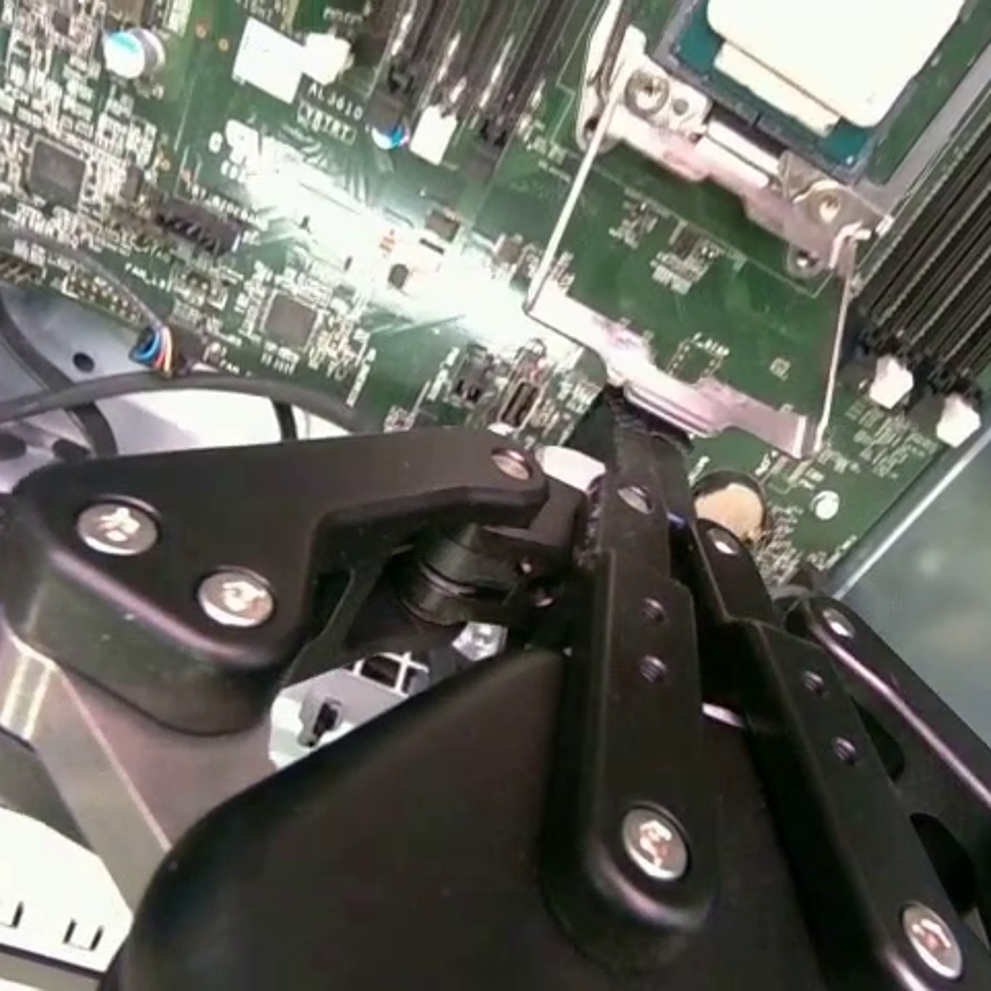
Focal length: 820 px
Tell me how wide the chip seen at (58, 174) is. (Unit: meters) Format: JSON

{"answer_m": 0.012}

